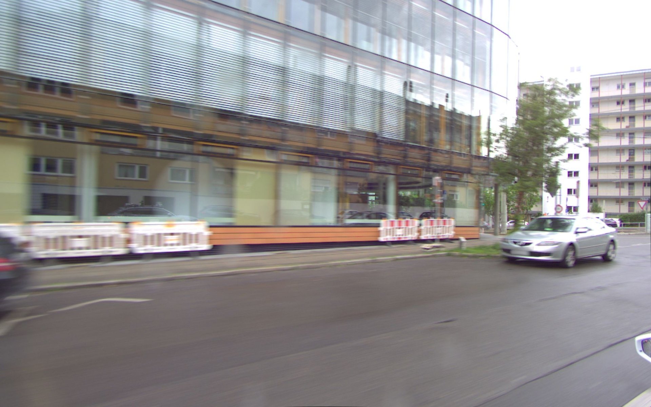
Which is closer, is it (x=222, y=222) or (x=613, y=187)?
(x=222, y=222)

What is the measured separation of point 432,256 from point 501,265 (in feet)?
7.64

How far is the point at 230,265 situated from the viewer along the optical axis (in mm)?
9607

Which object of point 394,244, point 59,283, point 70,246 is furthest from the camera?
point 394,244

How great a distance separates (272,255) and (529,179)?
921 centimetres

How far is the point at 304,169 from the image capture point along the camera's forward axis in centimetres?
1196

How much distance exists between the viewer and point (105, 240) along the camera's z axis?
28.8 feet

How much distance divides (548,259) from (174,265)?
408 inches

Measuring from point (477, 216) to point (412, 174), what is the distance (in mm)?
3952

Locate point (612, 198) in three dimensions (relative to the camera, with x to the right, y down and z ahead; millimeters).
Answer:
(49908, -1224, 58599)

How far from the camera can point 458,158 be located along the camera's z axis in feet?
52.8

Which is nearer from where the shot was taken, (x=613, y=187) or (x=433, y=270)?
(x=433, y=270)

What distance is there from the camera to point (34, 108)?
823 cm

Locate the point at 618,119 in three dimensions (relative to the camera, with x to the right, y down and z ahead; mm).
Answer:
(50806, -14590, 58443)

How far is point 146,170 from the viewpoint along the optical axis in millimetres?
15579

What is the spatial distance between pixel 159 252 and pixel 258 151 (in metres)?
4.22

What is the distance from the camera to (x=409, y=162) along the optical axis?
14.6 metres

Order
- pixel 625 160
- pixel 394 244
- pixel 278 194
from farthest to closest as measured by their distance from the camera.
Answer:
pixel 625 160
pixel 394 244
pixel 278 194

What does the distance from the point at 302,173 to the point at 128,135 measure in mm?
5522

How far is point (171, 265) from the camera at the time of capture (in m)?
9.44

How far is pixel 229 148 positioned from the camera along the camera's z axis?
1058cm

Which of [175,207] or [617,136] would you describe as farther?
[617,136]

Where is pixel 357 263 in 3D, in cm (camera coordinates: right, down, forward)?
(89, 169, 1019)
